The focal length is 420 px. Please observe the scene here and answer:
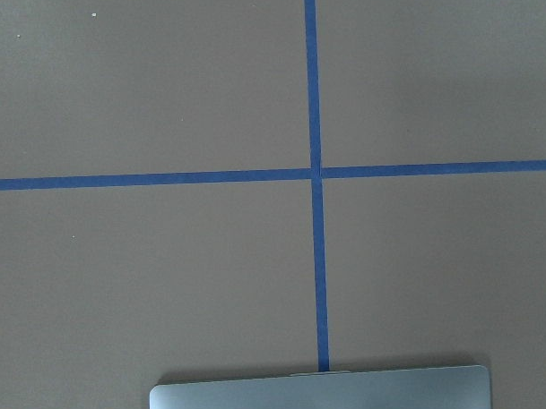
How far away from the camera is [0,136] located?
0.377 meters

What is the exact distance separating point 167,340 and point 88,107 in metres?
0.225

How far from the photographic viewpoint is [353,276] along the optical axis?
0.384 meters

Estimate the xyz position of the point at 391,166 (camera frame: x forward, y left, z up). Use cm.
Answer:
(38.7, -11.0, 3.5)

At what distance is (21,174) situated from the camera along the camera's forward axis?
378mm

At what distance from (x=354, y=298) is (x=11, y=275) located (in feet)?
1.032

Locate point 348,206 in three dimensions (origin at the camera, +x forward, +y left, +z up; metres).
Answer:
(0.385, -0.070, -0.002)

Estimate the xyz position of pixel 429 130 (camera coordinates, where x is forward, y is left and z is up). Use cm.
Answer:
(38.7, -14.5, 6.9)

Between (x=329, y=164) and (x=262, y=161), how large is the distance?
0.062 metres

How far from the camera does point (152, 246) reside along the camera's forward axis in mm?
380

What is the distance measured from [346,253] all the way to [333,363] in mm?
103

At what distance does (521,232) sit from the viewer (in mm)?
389

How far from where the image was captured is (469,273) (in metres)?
0.387

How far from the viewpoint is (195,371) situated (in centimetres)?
38.0

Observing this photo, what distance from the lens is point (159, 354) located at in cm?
37.9

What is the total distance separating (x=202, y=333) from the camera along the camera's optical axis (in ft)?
1.248

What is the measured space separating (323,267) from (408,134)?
0.146 metres

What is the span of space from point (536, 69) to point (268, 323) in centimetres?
34.5
